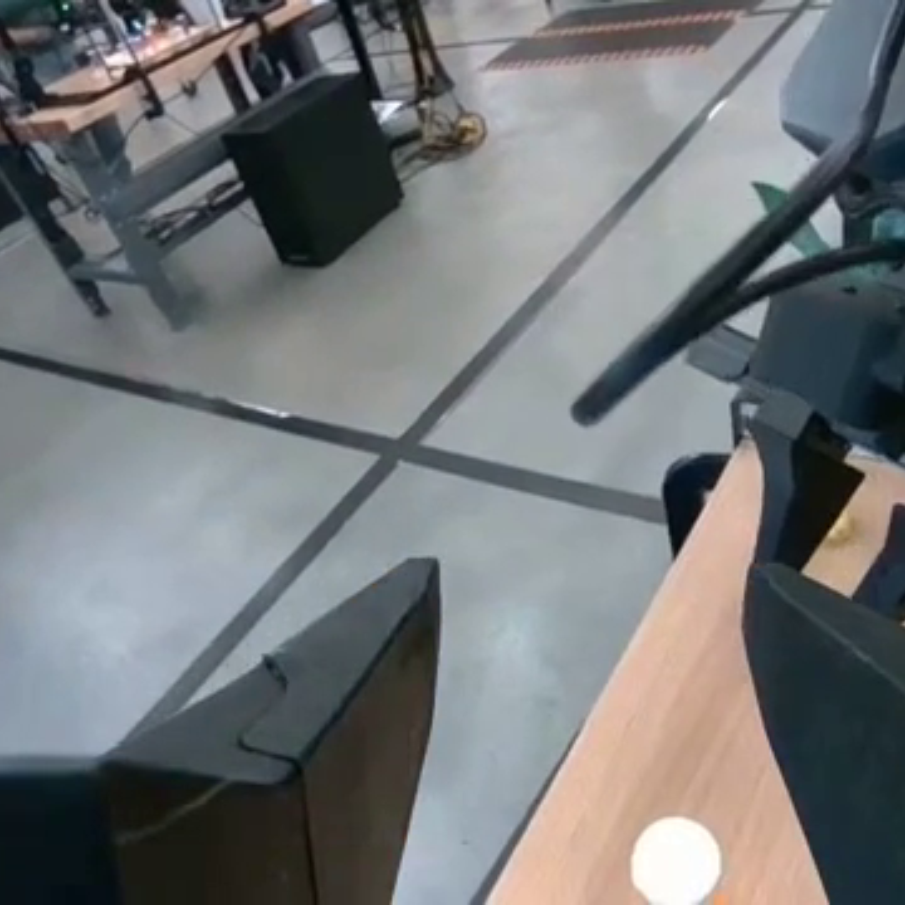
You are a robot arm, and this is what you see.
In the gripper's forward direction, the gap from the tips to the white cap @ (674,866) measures 14 cm.
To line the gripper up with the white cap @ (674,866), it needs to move 4 cm right.
